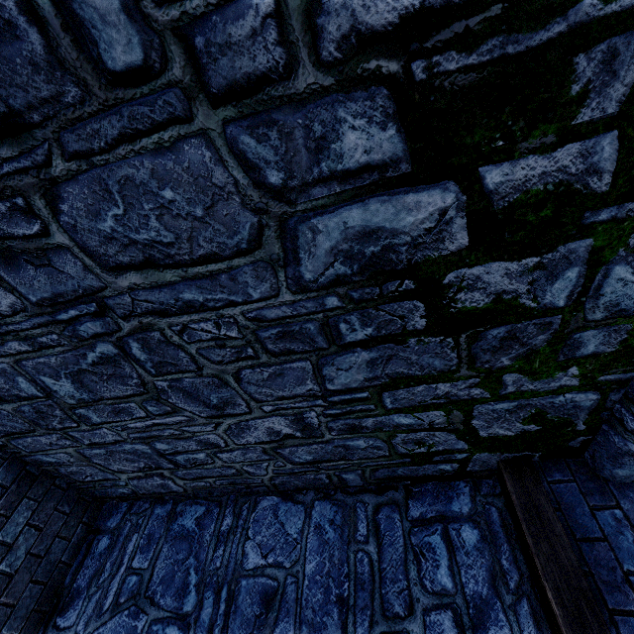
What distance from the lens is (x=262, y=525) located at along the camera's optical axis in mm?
3188

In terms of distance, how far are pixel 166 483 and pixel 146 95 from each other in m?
3.61

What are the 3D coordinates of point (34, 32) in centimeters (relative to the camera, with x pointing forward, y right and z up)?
(103, -92, 93)

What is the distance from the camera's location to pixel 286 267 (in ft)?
5.10

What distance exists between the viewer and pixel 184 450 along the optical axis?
288 cm

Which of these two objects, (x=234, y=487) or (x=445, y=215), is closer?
(x=445, y=215)

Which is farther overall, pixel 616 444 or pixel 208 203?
pixel 616 444

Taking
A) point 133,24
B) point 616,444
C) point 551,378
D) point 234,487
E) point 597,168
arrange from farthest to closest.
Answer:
1. point 234,487
2. point 616,444
3. point 551,378
4. point 597,168
5. point 133,24

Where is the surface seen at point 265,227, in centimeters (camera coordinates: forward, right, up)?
(142, -23, 40)

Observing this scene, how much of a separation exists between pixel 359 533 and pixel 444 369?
6.30 ft

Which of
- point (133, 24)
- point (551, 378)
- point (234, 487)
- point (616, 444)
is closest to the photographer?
point (133, 24)

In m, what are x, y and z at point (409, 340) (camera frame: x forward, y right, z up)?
(1.82, 0.53, -0.13)

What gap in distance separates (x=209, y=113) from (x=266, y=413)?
6.35 feet

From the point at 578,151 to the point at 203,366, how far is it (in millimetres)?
2145

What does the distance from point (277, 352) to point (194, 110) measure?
4.18 ft

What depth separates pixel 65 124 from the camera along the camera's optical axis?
3.94 feet

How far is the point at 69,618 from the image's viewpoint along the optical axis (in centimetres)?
309

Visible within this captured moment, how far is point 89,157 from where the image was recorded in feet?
4.17

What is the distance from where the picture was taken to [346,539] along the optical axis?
2.88 m

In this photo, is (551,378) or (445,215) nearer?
(445,215)

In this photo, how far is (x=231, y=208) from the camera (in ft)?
4.51

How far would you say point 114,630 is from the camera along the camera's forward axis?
9.52 ft
